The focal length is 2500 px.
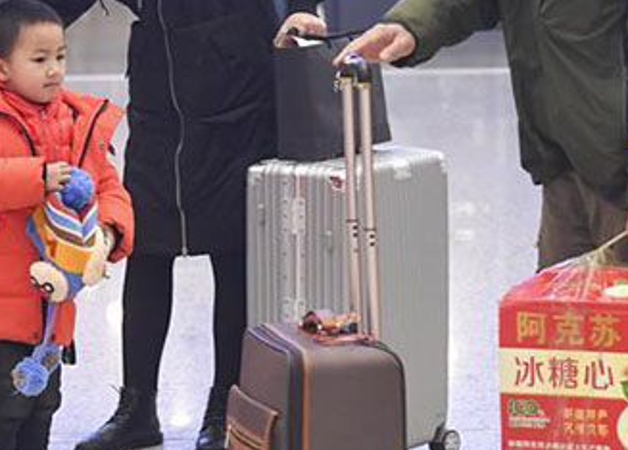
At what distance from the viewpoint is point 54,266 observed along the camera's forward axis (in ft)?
17.6

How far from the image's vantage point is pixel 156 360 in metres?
6.38

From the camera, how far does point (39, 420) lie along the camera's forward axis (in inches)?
220

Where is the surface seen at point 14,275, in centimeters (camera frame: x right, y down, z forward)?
(-65, 11, 543)

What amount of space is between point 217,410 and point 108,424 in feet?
0.94

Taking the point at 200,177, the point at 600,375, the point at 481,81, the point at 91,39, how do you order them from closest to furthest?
the point at 600,375
the point at 200,177
the point at 481,81
the point at 91,39

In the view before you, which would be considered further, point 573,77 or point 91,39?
point 91,39

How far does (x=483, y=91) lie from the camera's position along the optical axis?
1417 cm

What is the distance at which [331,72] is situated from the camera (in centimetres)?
600

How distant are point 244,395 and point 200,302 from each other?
3.69 metres

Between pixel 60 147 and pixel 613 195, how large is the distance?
144 centimetres

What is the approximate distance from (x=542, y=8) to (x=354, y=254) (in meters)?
0.59

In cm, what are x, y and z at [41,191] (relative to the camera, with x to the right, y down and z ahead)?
(-58, -7, 528)

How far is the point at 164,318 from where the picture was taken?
6.42m

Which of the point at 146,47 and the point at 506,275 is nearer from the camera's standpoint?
the point at 146,47

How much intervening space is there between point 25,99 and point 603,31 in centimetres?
151

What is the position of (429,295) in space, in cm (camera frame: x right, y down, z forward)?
(29, 17, 621)

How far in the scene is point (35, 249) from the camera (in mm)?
5438

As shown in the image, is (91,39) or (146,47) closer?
(146,47)

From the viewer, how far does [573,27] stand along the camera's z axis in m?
4.54

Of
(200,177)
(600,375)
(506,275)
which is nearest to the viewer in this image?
(600,375)

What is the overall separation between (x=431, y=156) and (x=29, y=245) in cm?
122

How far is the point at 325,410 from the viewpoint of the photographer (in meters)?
4.34
